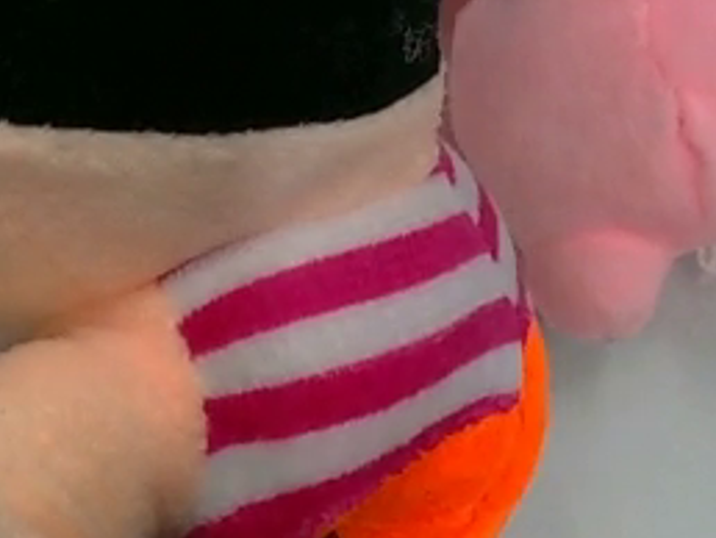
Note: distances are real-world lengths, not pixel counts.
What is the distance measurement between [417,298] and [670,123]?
6.98 inches

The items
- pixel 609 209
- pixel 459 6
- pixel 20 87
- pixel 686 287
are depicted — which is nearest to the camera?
pixel 20 87

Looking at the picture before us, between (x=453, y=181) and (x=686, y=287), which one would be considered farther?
(x=686, y=287)

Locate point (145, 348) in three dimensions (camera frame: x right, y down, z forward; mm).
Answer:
(-22, 8, 113)

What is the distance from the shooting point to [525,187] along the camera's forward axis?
0.30m

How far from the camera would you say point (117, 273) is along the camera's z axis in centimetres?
11.3

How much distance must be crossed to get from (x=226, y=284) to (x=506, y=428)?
4.9cm

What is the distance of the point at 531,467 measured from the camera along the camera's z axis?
155 mm

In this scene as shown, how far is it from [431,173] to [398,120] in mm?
12

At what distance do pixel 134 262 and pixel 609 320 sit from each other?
21.2cm

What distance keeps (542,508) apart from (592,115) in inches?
4.67

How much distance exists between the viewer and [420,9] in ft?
0.39

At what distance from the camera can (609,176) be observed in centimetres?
29.1

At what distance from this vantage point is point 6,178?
0.337ft

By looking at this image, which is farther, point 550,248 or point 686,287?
point 686,287

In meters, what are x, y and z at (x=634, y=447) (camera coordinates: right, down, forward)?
(0.085, 0.055, 0.338)

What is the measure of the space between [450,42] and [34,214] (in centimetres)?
23.8

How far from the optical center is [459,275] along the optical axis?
130 mm

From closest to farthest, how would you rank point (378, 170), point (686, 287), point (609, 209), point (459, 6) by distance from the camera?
point (378, 170) < point (609, 209) < point (459, 6) < point (686, 287)

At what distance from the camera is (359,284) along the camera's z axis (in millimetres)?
120

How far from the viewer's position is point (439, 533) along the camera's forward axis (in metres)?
0.15

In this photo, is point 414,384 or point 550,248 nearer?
point 414,384

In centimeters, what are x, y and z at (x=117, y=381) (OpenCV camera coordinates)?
(-2.4, 1.1, 11.0)
